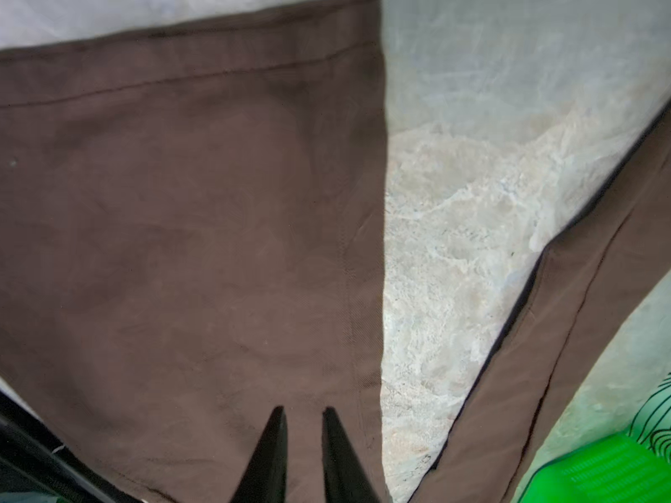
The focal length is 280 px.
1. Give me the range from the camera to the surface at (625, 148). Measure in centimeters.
approx. 22.0 centimeters
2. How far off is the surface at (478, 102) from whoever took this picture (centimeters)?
approx. 16.3 centimeters
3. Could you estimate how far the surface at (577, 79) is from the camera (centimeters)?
approx. 17.9 centimeters
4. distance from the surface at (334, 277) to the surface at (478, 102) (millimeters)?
approx. 120 millimeters
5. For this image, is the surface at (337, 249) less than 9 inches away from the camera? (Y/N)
Y
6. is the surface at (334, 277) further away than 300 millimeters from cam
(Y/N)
N
